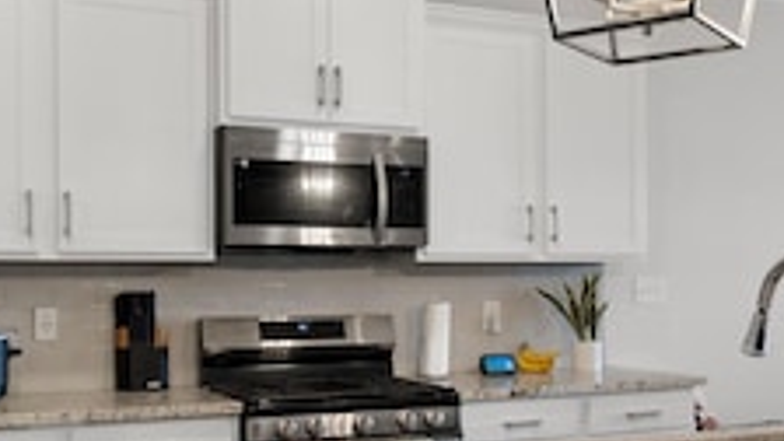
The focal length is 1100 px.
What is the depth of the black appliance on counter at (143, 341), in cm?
378.1
